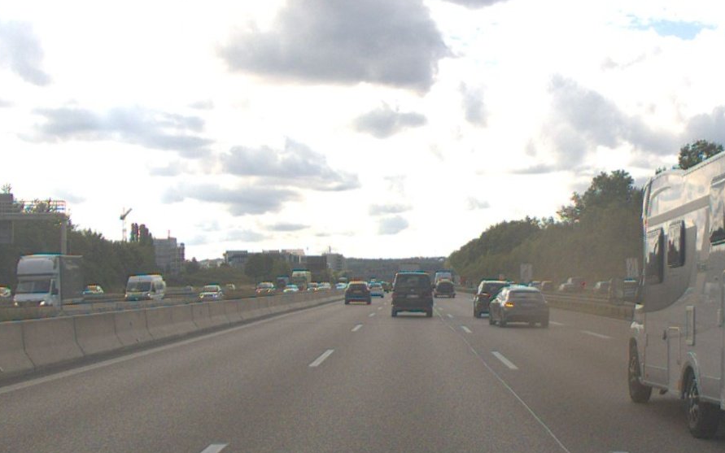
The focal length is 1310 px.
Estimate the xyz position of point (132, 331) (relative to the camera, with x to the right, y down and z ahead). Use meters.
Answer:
(-5.36, 2.33, 30.92)

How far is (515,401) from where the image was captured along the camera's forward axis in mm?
16801

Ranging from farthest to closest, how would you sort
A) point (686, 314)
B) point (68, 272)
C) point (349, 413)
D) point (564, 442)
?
point (68, 272)
point (349, 413)
point (686, 314)
point (564, 442)

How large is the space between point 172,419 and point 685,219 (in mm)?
6010

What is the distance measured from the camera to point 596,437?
510 inches

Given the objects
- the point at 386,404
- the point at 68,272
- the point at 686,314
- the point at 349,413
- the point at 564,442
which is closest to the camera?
the point at 564,442

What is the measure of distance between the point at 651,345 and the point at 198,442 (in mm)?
6709

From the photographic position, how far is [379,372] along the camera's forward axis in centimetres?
2264

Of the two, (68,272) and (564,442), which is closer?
(564,442)

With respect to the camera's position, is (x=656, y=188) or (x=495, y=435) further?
(x=656, y=188)

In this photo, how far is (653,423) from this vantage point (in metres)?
14.4

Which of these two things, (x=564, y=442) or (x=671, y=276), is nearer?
(x=564, y=442)

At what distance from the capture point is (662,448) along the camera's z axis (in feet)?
39.8

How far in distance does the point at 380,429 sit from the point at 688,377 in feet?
10.7

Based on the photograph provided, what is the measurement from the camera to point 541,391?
60.5 ft

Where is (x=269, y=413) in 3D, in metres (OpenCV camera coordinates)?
(-1.07, 2.07, 15.27)

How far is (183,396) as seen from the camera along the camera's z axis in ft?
58.2

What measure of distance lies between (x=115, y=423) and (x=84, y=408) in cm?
187

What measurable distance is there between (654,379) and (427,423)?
348 centimetres

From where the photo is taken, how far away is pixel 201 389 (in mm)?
18577

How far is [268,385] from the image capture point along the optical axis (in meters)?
19.5

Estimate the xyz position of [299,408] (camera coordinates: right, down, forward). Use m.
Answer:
(-0.76, 2.09, 15.82)

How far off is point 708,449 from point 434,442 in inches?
102
